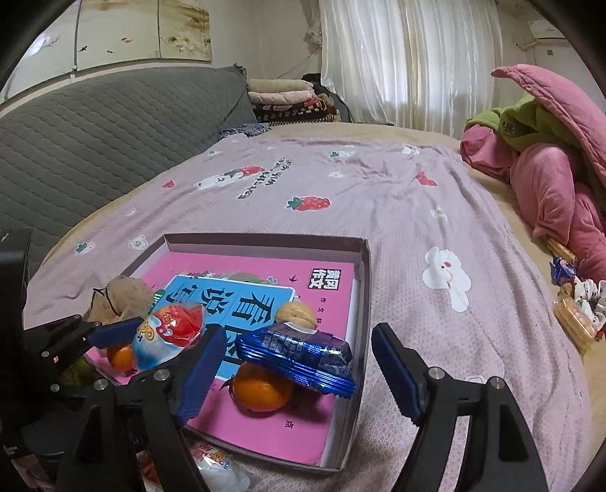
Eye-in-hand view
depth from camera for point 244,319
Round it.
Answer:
That's 8 in.
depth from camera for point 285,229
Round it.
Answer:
That's 14 in.
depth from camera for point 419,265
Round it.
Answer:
That's 10 in.
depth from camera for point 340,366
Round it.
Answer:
That's 4 in.
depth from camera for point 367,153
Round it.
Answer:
That's 24 in.
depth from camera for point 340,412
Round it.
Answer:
That's 5 in.
